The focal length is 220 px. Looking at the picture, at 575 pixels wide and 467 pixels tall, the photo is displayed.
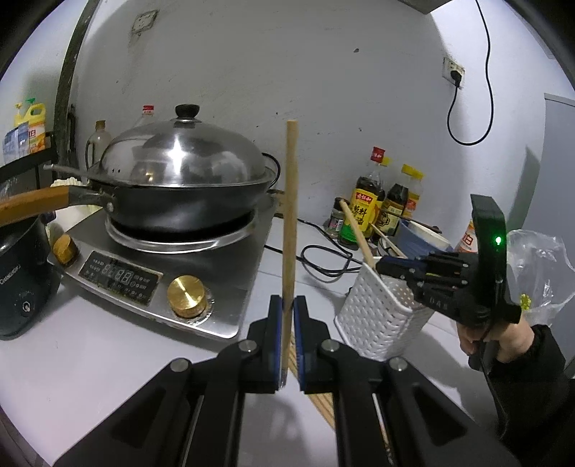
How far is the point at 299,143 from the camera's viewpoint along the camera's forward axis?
1.802 feet

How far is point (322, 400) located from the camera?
0.665 feet

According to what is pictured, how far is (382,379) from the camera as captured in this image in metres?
0.064

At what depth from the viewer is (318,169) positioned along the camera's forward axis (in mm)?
582

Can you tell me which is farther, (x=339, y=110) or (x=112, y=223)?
(x=339, y=110)

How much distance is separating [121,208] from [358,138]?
570 millimetres

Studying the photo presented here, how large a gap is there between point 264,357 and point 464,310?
0.584ft

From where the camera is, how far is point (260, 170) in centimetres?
33.2

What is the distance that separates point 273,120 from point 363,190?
0.978 feet

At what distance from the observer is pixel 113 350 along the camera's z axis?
190mm

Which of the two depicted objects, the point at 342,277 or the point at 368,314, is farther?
the point at 342,277

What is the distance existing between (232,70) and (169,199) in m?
0.481

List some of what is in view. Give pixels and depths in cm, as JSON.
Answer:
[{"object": "induction cooker", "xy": [158, 266], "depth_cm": 23.6}, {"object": "chopstick", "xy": [357, 234], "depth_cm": 25.6}, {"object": "lidded wok", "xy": [180, 183], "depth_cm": 22.5}]

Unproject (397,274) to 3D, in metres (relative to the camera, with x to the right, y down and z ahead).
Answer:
(0.127, 0.033, 0.225)

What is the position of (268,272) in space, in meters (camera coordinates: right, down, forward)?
(-0.029, 0.050, 0.406)

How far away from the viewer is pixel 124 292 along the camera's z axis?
199 mm

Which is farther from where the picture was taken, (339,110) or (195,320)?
(339,110)

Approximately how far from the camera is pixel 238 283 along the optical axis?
0.243 meters
